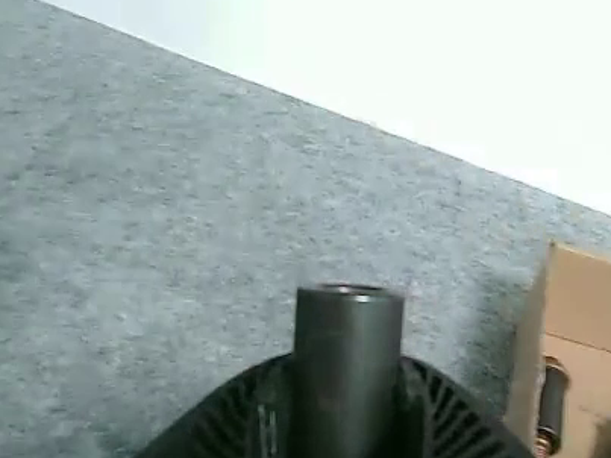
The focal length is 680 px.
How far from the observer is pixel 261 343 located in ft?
0.970

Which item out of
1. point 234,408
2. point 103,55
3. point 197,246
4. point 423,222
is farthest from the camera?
point 103,55

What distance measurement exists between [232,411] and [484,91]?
1.247 feet

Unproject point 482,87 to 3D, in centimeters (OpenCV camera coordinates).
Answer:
(11.7, -9.4, 44.4)

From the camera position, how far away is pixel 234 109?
1.566ft

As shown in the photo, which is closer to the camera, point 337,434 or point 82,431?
point 337,434

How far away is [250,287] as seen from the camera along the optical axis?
32.5 centimetres

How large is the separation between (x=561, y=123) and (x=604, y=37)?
0.193ft

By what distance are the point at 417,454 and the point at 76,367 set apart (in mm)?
191

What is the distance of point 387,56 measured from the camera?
46.6cm

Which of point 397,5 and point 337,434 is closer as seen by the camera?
point 337,434

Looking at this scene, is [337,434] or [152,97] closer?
[337,434]

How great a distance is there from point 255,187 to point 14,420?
190 mm

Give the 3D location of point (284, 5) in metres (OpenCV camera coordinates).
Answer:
(-0.014, -0.155, 0.484)

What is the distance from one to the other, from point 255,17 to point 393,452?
430 mm

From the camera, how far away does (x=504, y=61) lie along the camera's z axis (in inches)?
16.93

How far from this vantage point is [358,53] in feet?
1.557

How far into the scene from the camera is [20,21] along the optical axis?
0.541 m

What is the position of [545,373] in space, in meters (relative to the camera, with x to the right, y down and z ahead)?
(0.100, 0.061, 0.277)

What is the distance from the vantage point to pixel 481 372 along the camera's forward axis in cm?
30.0

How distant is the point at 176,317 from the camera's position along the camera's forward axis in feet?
0.987

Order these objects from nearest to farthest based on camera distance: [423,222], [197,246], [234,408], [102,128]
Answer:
[234,408], [197,246], [423,222], [102,128]

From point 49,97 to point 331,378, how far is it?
0.390 m
